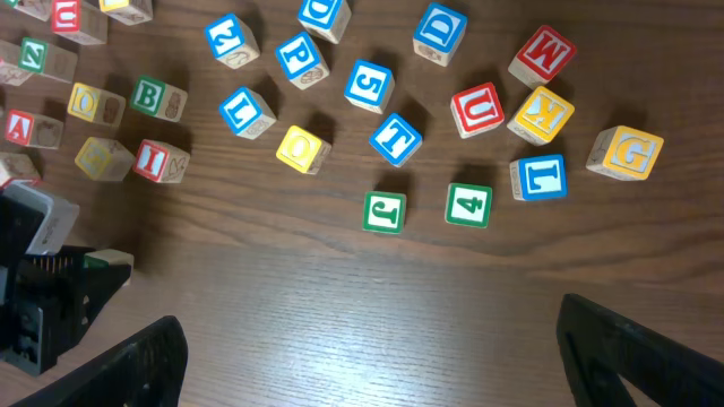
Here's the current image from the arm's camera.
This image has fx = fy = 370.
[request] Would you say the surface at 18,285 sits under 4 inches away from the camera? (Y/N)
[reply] N
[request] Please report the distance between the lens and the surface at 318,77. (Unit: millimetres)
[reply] 313 millimetres from the camera.
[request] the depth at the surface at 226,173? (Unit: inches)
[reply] Its depth is about 13.4 inches.
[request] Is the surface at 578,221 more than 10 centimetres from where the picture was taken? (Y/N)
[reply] Y
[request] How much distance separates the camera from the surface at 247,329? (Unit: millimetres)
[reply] 341 millimetres from the camera.
